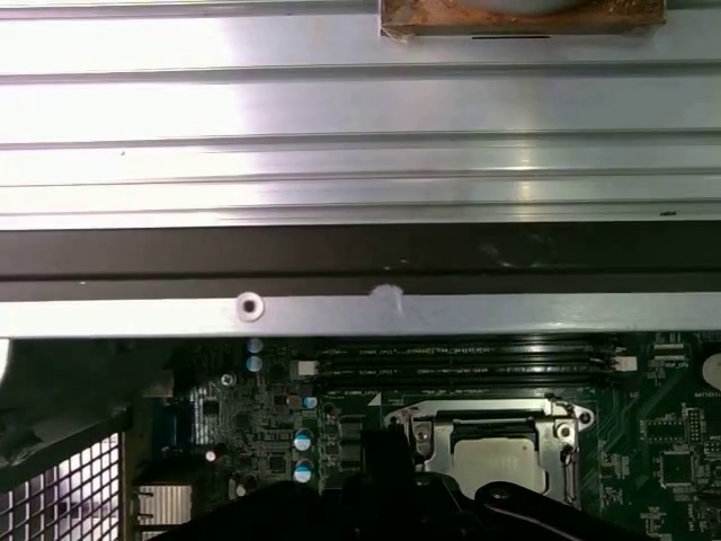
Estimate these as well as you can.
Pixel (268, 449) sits 21.9 cm from the camera.
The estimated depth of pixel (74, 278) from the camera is 7.5 cm.
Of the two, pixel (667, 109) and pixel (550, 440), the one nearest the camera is pixel (550, 440).
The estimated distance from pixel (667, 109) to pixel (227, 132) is 25.2 cm.
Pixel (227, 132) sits 25.3 cm from the camera.
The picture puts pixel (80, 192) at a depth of 25.4 cm.
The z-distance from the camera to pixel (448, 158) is 25.5 cm.
